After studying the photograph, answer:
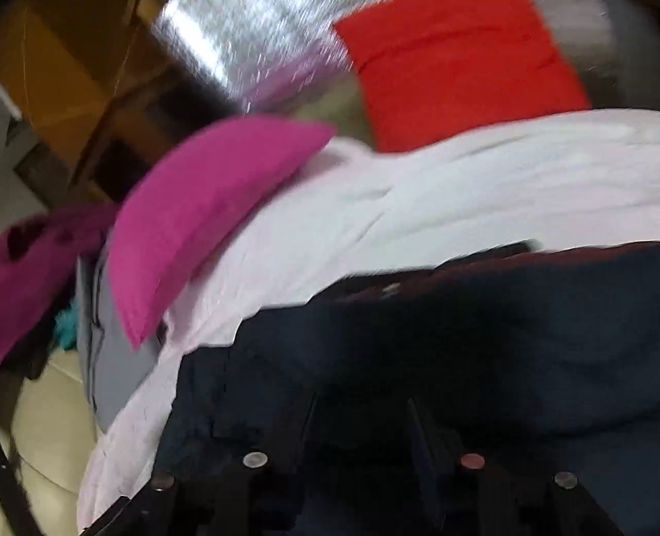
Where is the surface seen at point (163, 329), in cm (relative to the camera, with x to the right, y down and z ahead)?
(-30.6, 10.1, 51.2)

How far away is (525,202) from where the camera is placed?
0.265 metres

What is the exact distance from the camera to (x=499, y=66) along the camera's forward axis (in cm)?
41.2

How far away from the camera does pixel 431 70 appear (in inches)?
18.72

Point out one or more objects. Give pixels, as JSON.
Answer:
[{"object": "garment", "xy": [559, 346]}]

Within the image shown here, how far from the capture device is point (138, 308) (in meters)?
0.425

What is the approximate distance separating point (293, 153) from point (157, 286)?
280mm

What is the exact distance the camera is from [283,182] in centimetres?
47.9

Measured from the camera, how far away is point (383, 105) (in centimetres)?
53.6

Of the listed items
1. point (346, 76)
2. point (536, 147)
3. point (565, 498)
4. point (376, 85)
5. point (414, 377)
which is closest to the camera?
point (565, 498)

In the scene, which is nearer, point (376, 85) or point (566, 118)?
point (566, 118)

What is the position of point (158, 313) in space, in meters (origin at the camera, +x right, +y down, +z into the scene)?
(-0.271, 0.062, 0.441)

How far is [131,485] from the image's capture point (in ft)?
0.970

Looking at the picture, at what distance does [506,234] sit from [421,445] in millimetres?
235

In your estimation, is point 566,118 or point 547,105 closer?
point 566,118

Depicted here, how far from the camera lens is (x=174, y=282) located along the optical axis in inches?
17.65

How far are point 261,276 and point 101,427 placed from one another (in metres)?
0.546

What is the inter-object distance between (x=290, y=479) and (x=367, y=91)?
25.31 inches
